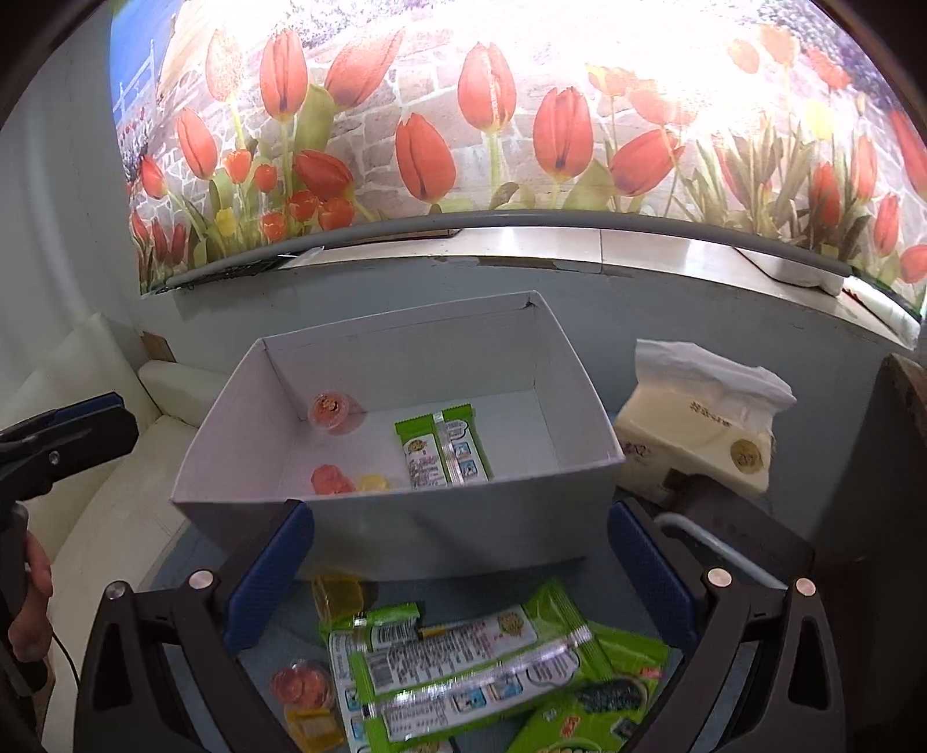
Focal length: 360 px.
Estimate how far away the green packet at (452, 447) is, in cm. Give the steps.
Physical size ≈ 7.0 cm
Edge pixels: (406, 461), (479, 440)
Size in the image = √((479 - 406)² + (461 - 440)²) = 76 px
Distance from the camera = focal length × physical size / size in the image = 360 × 7.0 / 76 = 33.2 cm
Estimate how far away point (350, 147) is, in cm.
31.3
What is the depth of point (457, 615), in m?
0.223
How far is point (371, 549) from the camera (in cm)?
20.6
